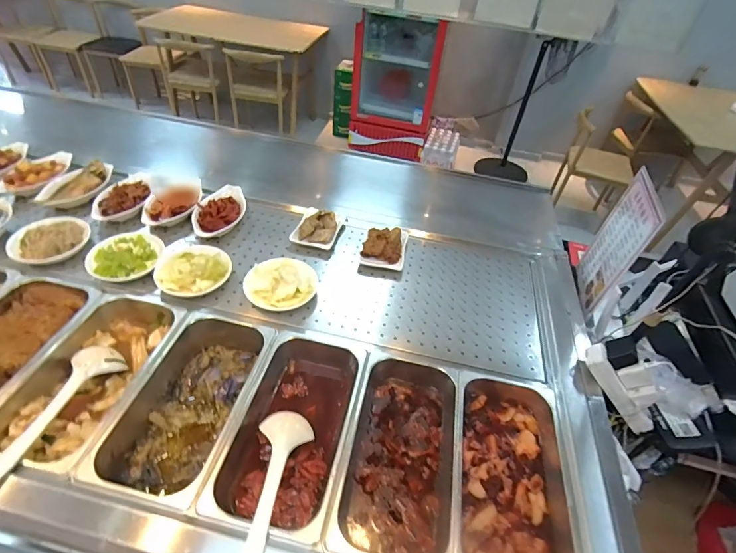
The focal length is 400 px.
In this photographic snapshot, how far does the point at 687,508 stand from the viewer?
1067mm

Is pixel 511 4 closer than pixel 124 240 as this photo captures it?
Yes

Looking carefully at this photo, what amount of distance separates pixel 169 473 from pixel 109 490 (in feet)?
0.320

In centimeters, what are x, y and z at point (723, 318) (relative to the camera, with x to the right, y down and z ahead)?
(80.6, 9.6, 91.3)

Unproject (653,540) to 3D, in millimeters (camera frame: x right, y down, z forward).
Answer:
(751, 692, 1058)

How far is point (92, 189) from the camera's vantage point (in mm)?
970

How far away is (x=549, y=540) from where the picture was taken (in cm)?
57.4

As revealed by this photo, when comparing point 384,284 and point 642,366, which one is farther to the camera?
point 384,284

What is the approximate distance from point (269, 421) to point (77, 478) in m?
0.256

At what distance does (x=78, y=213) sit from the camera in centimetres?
95.5

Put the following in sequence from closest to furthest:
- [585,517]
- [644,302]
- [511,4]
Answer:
[585,517], [511,4], [644,302]

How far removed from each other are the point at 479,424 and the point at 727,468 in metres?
0.541

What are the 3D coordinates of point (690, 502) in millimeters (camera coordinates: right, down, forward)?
(857, 599, 1070)

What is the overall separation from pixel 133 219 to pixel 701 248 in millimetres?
1112

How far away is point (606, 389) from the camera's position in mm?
726

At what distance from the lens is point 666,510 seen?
42.54 inches

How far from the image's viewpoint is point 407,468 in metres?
0.641

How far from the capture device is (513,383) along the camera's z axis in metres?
0.728

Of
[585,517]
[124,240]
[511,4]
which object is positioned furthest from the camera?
[124,240]

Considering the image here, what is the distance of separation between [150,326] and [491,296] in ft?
2.316

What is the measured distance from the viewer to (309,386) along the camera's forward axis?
74.1cm

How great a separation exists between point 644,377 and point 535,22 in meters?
0.647

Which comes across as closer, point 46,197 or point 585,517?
point 585,517
